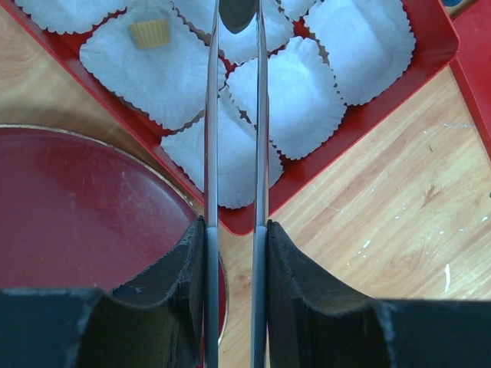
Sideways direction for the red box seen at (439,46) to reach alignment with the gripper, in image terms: left.
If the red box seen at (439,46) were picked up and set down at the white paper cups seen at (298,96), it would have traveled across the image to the left.
